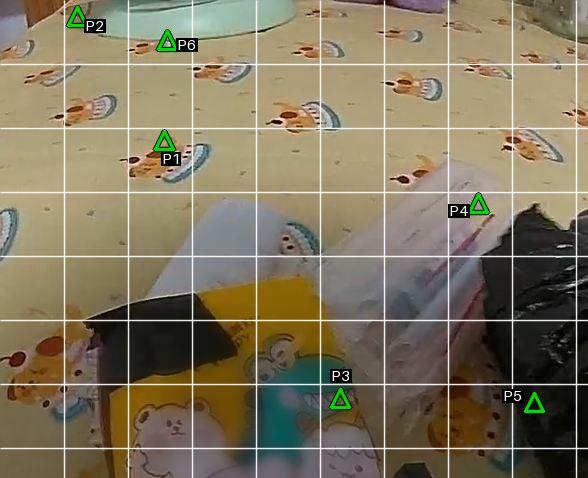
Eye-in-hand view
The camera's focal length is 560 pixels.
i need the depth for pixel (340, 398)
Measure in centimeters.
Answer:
The camera's distance to pixel (340, 398) comes out to 9.9 cm.
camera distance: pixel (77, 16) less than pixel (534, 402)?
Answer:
no
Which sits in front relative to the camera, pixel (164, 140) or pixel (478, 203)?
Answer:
Of pixel (164, 140) and pixel (478, 203), the camera is closer to pixel (478, 203).
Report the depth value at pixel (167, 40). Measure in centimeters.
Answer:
From the look of it, pixel (167, 40) is 38.7 cm from the camera.
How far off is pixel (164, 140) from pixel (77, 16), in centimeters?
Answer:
The straight-line distance between pixel (77, 16) and pixel (164, 140) is 29.1 cm.
